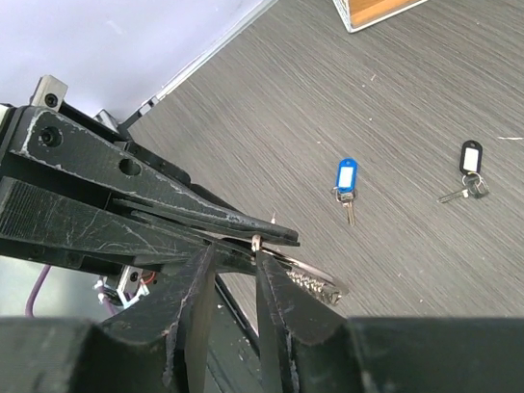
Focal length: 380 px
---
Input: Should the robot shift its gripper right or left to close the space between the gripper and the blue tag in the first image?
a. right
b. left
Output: a
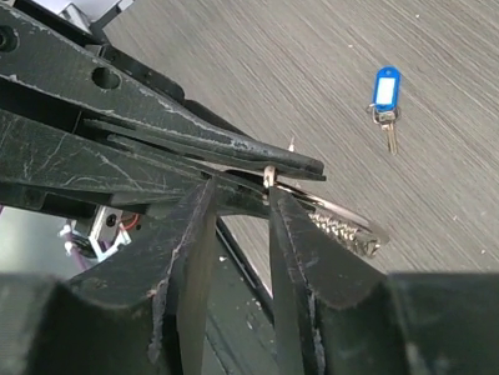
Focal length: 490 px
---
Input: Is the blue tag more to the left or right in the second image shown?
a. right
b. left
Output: a
